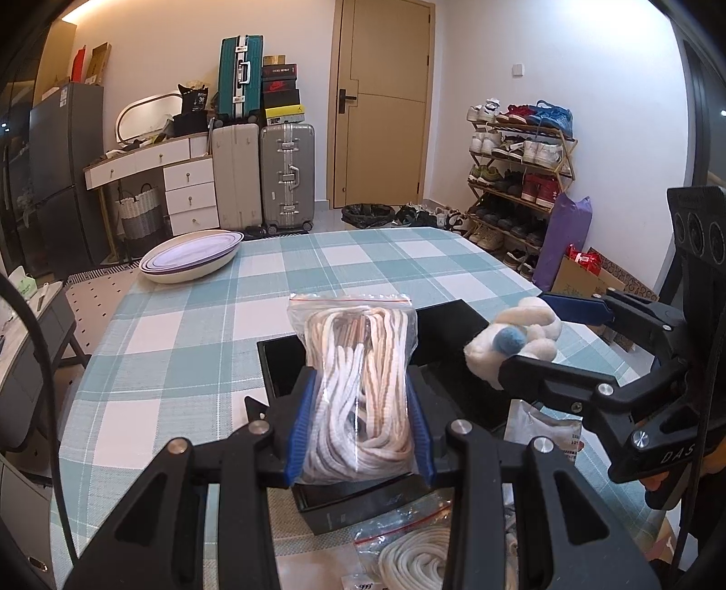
Input: Need depth of the plush toy at (x=513, y=340) from the camera.
Output: 10.8cm.
Input: Tell me the distance between the camera and the checked table cloth at (x=386, y=268).
Output: 45.2cm.
Input: the open black box at (x=450, y=327) or the surface at (x=215, y=417) nearer to camera
Output: The surface at (x=215, y=417).
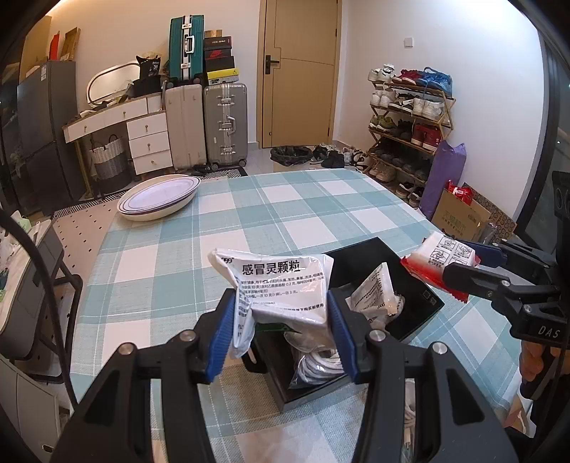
Input: Need depth of the surface at (x=312, y=295) from the camera.
Output: 12.0cm.
Input: Tell me the distance between the camera and the surface at (x=301, y=275).
Output: 12.8cm.
Input: the white packet at (x=278, y=285) or the tablecloth at (x=285, y=210) nearer to camera
Output: The white packet.
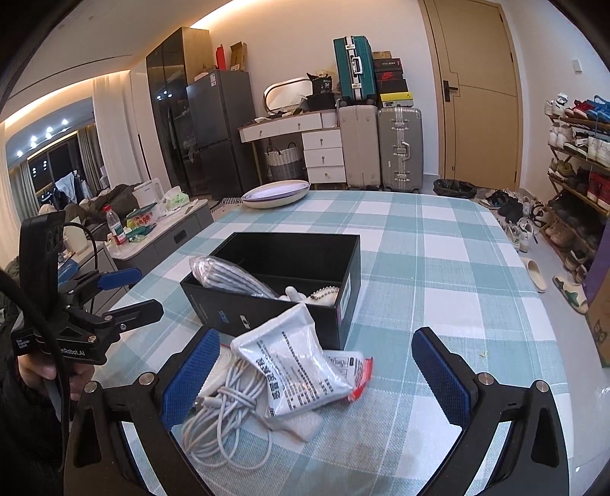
Input: Need depth of the white printed pouch at (x=290, y=363) from the camera.
Output: 16.1cm.
Input: Tell me the distance between the camera and the low side table at (x=160, y=233).
Output: 87.8cm.
Input: the surface at (x=480, y=229) or the surface at (x=189, y=166) nearer to camera
Output: The surface at (x=480, y=229).
